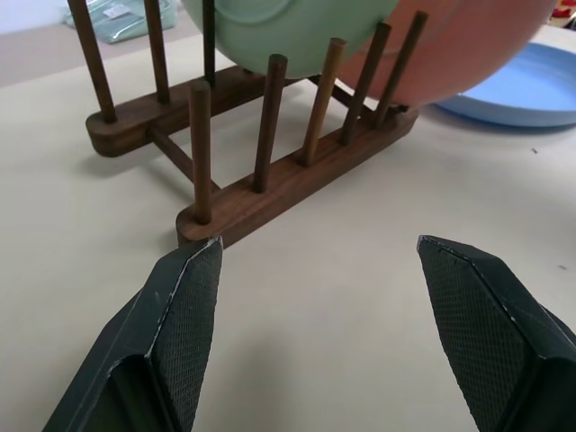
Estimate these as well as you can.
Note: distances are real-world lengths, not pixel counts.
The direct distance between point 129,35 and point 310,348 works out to 0.470 m.
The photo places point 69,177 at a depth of 0.230 m.
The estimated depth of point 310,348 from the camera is 0.144 m.
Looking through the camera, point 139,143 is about 0.232 m away.
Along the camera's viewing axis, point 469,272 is 0.076 m out.
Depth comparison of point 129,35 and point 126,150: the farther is point 129,35.
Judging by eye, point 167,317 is 0.064 m from the camera.
